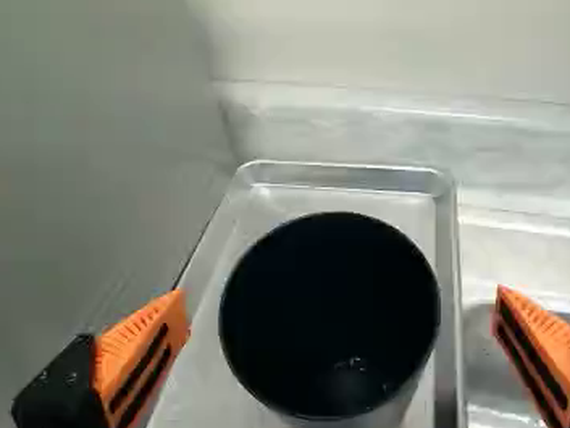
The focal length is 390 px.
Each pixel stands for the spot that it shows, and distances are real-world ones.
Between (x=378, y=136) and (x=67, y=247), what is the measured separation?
0.28m

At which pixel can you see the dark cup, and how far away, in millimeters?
(330, 322), 229 millimeters

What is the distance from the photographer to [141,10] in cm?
26.5

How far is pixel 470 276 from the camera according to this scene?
33.3 cm

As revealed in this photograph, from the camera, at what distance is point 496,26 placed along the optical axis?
0.971 ft

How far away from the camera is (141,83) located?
0.28 meters

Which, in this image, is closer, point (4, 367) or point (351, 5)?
point (4, 367)

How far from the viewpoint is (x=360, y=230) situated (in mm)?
177

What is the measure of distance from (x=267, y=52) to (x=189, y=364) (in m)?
0.29

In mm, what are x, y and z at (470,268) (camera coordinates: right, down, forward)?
(171, 51, 338)

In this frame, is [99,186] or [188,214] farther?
[188,214]

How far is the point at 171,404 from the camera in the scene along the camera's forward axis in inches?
11.99

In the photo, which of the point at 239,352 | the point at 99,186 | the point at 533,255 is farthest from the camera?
the point at 533,255

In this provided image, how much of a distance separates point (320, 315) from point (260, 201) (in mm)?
231

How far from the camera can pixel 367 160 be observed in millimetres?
406

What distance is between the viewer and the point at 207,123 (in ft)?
1.18

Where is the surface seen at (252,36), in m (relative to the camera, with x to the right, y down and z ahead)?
(-0.030, -0.171, 0.377)

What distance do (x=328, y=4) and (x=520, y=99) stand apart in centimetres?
19.5
